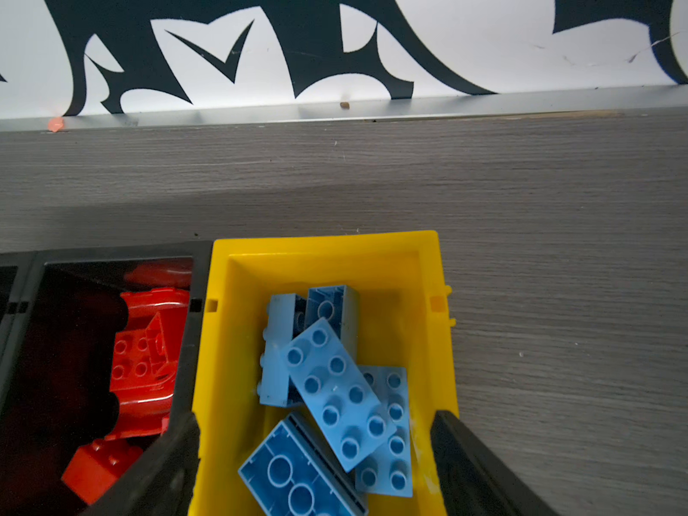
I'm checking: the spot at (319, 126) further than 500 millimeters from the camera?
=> no
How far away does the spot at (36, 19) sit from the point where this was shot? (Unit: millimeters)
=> The spot at (36, 19) sits about 241 millimeters away.
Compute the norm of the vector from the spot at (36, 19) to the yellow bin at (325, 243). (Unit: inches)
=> Somewhere around 13.7 inches.
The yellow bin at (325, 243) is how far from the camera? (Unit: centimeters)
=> It's 15.1 centimeters away.
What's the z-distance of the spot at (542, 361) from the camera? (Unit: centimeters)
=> Maybe 20.2 centimeters.
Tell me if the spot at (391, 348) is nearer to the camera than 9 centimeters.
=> no
